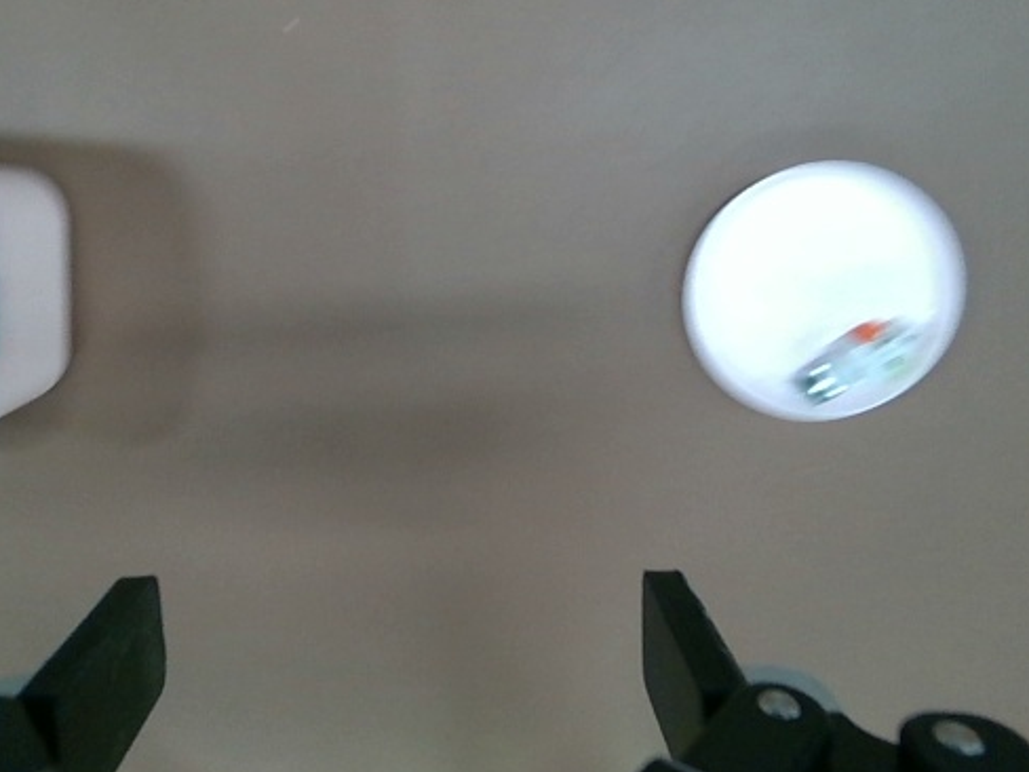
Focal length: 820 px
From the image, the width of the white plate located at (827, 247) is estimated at 7.8 inches.
